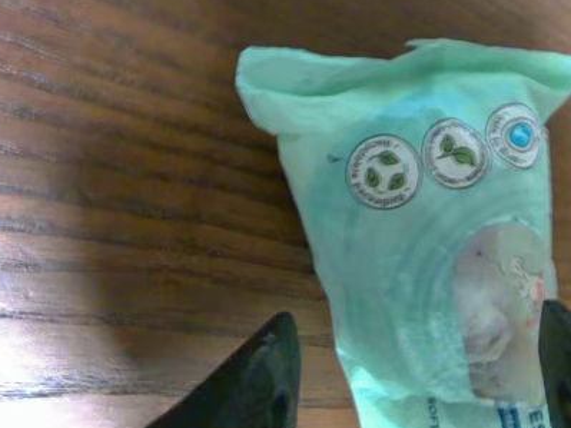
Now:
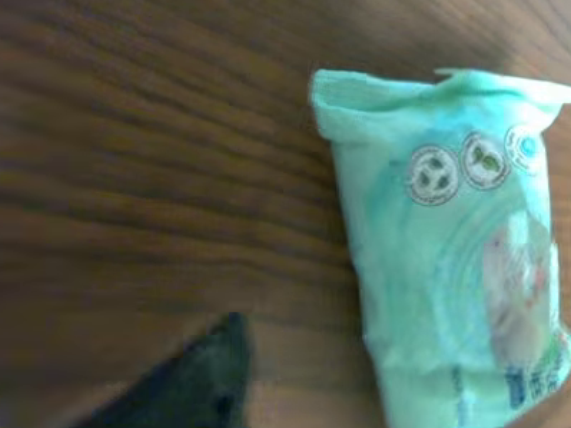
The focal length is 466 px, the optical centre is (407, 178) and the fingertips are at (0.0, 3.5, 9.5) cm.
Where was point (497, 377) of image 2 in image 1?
[482, 409]
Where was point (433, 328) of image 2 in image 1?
[398, 352]
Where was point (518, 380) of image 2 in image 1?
[514, 413]
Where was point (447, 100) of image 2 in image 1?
[410, 79]
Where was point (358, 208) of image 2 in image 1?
[303, 210]
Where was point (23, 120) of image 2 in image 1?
out of view
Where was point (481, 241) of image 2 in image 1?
[452, 251]
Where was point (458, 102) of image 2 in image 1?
[426, 81]
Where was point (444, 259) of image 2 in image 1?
[404, 273]
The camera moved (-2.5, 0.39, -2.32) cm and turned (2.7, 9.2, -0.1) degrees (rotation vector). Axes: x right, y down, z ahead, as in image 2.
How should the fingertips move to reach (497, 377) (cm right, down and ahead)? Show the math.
In image 1: (482, 409)
Lens distortion: small
Corrected for the turn = (482, 409) rotated by (-2.7, -9.2, 0.1) degrees = (407, 434)
Disparity in x = 407 - 497 = -90 px
Pixels from centre = 407 - 407 = 0 px
Depth = (focal length * move right - pixels from centre * move ahead) / disparity = (466 * (-2.5) - 0 * (-2.32)) / (-90) = (-1165 - 0) / (-90) = -1165 / (-90) = 12.9 cm
Right of the camera = (x - centre x) * depth / focal length = (497 - 407) * 12.9 / 466 = 2.5 cm
Down from the camera = (y - centre y) * depth / focal length = (377 - 178) * 12.9 / 466 = 5.5 cm
From the fingertips = (right, down, depth) - fingertips = (2.5, 5.5, 12.9) - (0.0, 3.5, 9.5) = (2.5, 2.0, 3.4) cm
Between the fingers? no
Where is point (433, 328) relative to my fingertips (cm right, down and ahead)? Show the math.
In image 1: (398, 352)
Lens distortion: small
Corrected for the turn = (398, 352) rotated by (-2.7, -9.2, 0.1) degrees = (321, 381)
Disparity in x = 321 - 433 = -112 px
Pixels from centre = 321 - 407 = -86 px
Depth = (focal length * move right - pixels from centre * move ahead) / disparity = (466 * (-2.5) - (-86) * (-2.32)) / (-112) = (-1165 - 199.52) / (-112) = -1364.52 / (-112) = 12.2 cm
Right of the camera = (x - centre x) * depth / focal length = (433 - 407) * 12.2 / 466 = 0.7 cm
Down from the camera = (y - centre y) * depth / focal length = (328 - 178) * 12.2 / 466 = 3.9 cm
From the fingertips = (right, down, depth) - fingertips = (0.7, 3.9, 12.2) - (0.0, 3.5, 9.5) = (0.7, 0.4, 2.7) cm
Between the fingers? no
